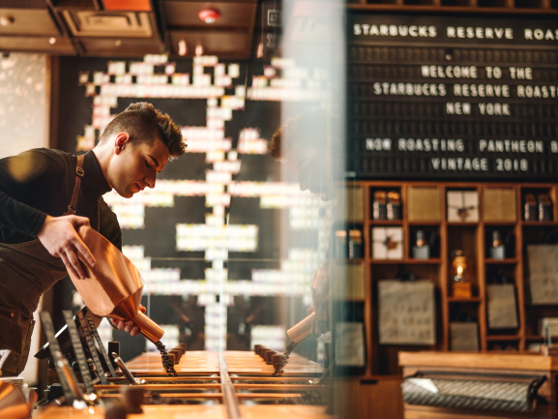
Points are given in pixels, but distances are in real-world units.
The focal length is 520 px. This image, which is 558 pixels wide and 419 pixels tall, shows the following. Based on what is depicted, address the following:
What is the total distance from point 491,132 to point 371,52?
2.75 feet

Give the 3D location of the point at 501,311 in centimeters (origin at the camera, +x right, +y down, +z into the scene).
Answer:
(137, 62, 321)

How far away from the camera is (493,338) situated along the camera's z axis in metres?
3.19

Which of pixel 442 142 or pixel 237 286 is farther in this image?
pixel 442 142

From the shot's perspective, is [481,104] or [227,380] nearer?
[227,380]

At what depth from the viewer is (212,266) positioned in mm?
3681

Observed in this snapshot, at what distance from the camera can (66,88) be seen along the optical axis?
3.89 m

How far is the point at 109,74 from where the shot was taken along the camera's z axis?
3.90 meters

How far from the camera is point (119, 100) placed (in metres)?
3.87

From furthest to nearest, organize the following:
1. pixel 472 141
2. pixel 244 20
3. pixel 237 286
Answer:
pixel 244 20, pixel 472 141, pixel 237 286

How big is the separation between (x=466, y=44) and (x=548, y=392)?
1.98 metres

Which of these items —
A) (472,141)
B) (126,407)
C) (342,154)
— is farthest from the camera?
(472,141)

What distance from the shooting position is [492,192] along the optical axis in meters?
3.28

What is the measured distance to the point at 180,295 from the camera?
3.59 meters

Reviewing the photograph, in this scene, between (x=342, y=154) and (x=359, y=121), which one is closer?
(x=342, y=154)

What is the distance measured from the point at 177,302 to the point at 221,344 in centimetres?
156

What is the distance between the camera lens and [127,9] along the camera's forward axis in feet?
10.4

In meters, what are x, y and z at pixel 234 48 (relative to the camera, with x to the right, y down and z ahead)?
(-0.33, -1.20, 3.91)

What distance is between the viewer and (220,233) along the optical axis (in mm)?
3762

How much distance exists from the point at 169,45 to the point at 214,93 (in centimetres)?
47

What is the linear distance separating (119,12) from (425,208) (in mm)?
2231

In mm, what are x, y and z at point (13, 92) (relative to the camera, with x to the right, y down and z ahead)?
(-1924, -847, 3818)

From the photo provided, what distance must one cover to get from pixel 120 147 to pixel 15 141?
2.88 meters
